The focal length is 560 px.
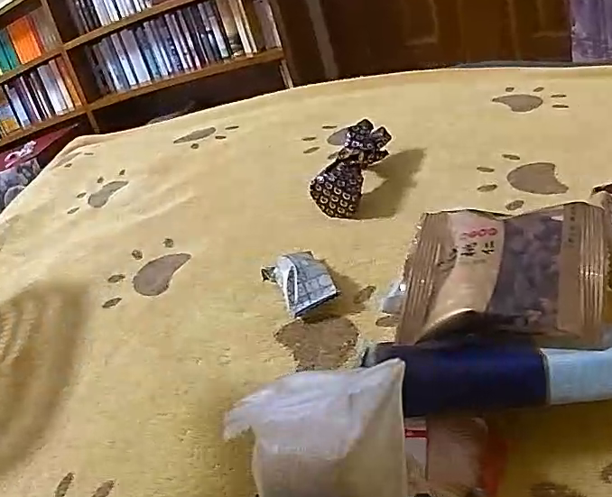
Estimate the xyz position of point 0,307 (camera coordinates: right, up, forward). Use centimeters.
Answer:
(-23.2, -3.3, 37.6)

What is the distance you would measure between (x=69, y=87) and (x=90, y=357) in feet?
6.340

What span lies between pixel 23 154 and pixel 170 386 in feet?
6.263

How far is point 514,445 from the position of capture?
0.183 m

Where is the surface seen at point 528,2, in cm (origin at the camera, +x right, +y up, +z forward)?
(65.2, 79.4, 150.2)

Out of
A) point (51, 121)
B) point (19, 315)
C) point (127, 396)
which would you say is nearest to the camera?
point (127, 396)

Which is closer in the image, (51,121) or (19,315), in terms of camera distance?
(19,315)

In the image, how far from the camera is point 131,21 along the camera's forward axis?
1.688 metres

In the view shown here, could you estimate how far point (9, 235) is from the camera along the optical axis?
46.9 cm

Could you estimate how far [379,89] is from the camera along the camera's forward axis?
1.724 ft

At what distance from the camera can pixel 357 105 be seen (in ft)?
1.648

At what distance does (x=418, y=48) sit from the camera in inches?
67.26

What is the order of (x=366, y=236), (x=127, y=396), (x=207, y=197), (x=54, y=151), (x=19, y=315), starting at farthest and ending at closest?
1. (x=54, y=151)
2. (x=207, y=197)
3. (x=19, y=315)
4. (x=366, y=236)
5. (x=127, y=396)

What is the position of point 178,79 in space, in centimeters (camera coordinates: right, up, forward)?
(-42.5, 57.8, 177.7)

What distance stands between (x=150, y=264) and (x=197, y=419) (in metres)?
0.153

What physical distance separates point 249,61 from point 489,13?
74.9 cm

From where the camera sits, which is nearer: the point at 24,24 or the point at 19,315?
the point at 19,315

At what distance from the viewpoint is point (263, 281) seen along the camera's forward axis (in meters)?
0.310

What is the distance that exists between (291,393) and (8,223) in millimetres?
471

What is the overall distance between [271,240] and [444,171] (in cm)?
12.4

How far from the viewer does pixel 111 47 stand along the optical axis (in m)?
1.814

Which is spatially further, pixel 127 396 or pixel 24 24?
pixel 24 24

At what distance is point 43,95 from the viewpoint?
6.561 feet
